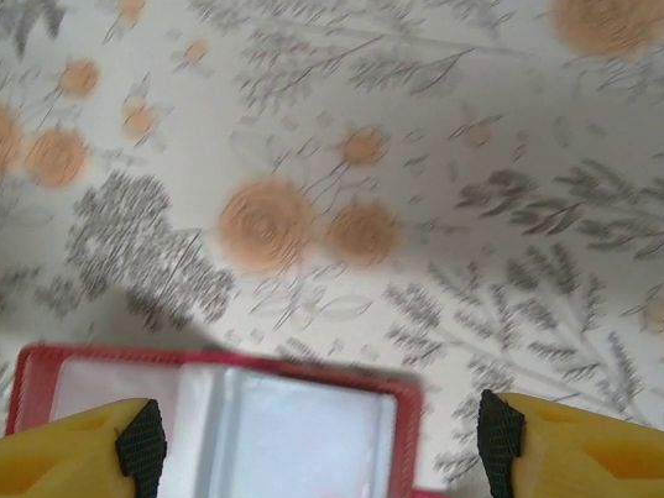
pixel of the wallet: column 288, row 422
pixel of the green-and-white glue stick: no green-and-white glue stick visible
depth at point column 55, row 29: 226 mm
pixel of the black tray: no black tray in view
